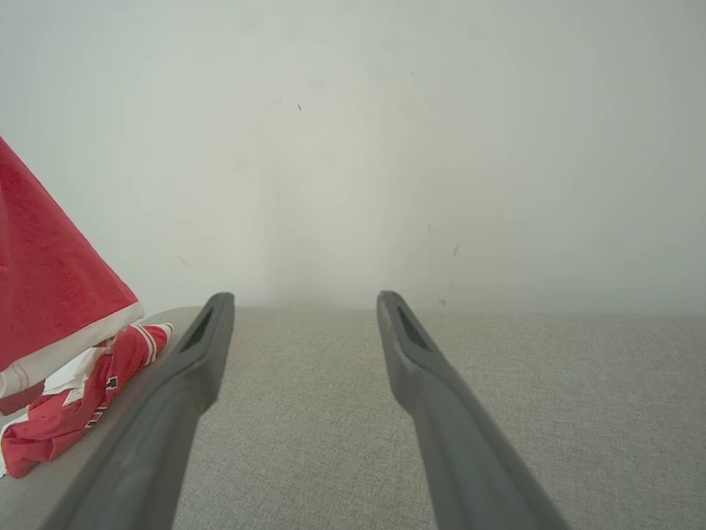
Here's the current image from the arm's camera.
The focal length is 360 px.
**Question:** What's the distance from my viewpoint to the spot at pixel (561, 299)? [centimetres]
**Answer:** ~50.0 centimetres

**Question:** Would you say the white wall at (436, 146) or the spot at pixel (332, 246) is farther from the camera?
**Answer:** the spot at pixel (332, 246)

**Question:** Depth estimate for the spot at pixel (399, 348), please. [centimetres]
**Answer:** ~8.8 centimetres

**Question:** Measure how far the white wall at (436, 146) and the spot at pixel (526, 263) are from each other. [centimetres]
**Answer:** ~19.3 centimetres

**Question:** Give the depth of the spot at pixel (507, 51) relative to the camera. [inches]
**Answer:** ~15.2 inches

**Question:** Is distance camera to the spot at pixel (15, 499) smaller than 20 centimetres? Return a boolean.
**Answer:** false

